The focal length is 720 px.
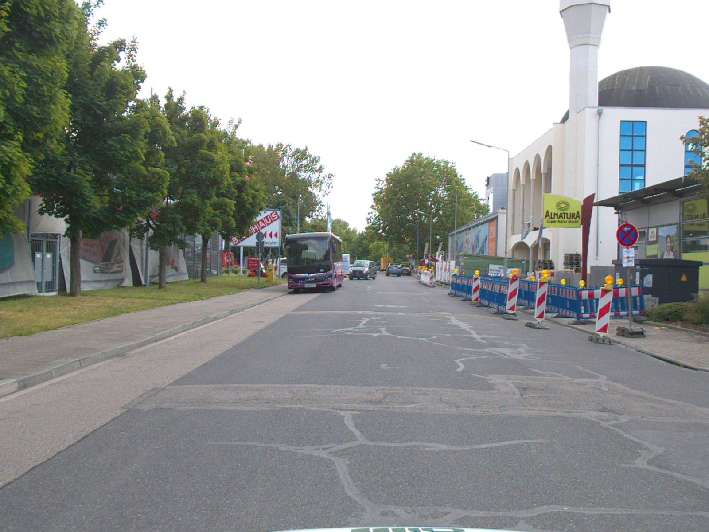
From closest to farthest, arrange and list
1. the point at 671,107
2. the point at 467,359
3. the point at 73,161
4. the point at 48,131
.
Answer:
the point at 467,359 → the point at 48,131 → the point at 73,161 → the point at 671,107

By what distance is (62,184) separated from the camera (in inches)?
833

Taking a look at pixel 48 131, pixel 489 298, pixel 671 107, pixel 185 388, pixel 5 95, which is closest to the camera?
pixel 185 388

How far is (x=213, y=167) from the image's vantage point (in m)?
31.5

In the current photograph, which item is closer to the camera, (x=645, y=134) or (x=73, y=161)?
(x=73, y=161)

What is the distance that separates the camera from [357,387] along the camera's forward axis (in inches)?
356

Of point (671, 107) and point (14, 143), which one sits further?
point (671, 107)

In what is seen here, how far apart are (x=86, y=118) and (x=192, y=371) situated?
1362 centimetres

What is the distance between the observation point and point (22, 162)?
44.5ft

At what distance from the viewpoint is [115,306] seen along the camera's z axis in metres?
21.5

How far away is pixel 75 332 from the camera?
14953mm

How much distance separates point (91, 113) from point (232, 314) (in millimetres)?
7260

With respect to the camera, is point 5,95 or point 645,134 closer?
point 5,95

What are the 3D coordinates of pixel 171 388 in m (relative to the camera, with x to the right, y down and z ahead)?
(-2.30, 1.46, 9.02)

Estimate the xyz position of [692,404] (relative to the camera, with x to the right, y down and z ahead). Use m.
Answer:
(4.09, 1.61, 8.59)

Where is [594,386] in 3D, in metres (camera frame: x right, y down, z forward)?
(3.25, 1.55, 9.60)

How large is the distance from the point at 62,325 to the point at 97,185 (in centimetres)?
875

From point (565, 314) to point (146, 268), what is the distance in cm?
2184

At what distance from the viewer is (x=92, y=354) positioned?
11.8 meters

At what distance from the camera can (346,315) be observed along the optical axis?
20.9m

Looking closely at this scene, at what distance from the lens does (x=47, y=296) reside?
23530 mm

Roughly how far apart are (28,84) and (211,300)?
14.1m

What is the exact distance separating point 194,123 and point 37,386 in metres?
24.0
